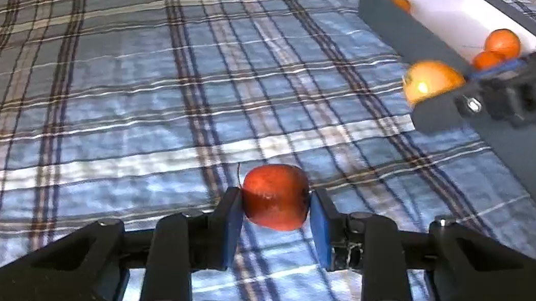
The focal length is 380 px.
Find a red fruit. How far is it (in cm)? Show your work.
Position in the image: (273, 189)
Edge pixels: (275, 164), (275, 229)
Size in pixels = 229 - 164 = 65 px
True size ≈ 2.7 cm
Depth = focal length * true size / size in pixels = 380 * 2.7 / 65 = 15.8 cm
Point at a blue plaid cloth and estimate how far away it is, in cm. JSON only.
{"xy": [74, 93], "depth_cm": 27.1}
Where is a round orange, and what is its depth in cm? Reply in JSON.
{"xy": [504, 42], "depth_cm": 31.7}
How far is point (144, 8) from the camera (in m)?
0.380
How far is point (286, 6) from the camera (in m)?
0.406
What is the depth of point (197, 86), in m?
0.287
